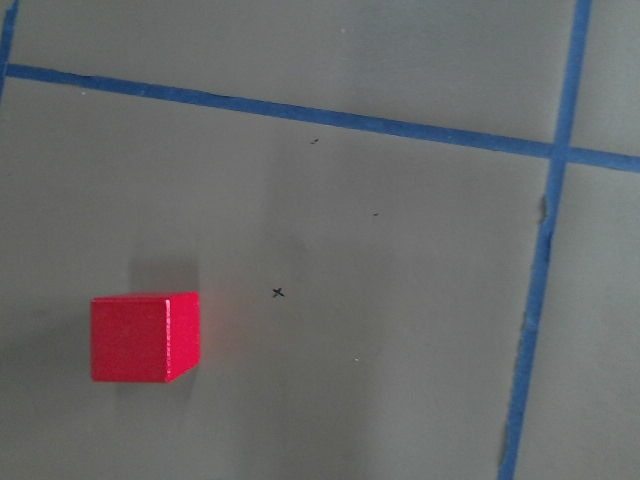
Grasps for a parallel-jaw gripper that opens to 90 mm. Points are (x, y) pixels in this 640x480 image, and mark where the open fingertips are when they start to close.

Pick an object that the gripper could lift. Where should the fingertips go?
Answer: [[154, 390], [174, 274]]

